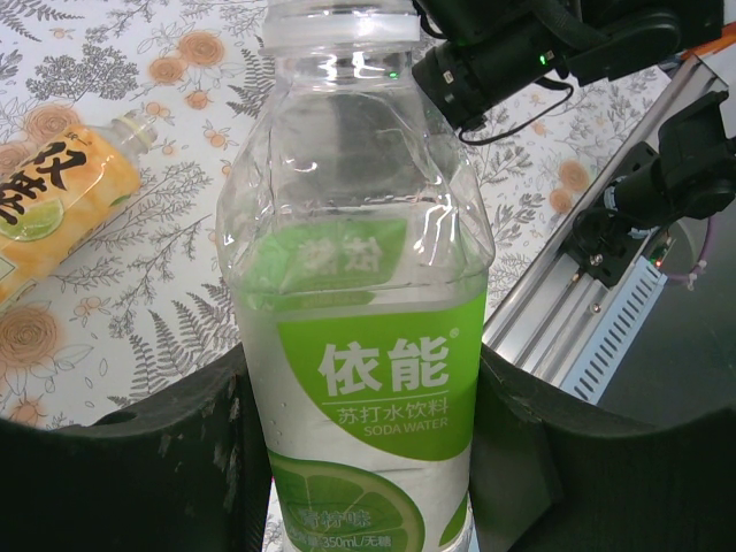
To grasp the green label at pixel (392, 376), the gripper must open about 4 centimeters.
